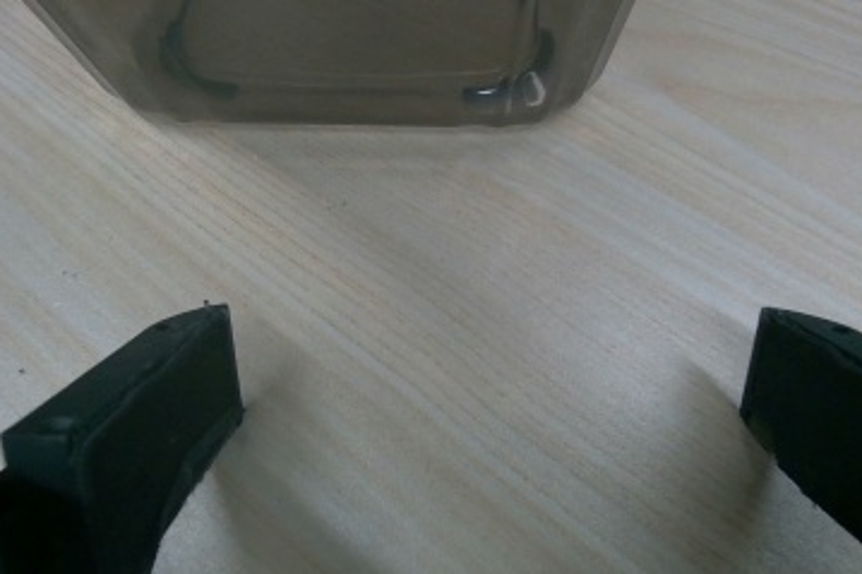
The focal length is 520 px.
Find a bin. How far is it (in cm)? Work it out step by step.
Pixel: (344, 61)
Opposite edges: (82, 63), (606, 63)
Size in the image = 606 - 82 = 524 px
Real size ≈ 14.1 cm
Distance = focal length · real size / size in the image = 520 · 14.1 / 524 = 14.0 cm
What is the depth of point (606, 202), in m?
0.12
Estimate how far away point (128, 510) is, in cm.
5.8
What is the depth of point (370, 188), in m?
0.12
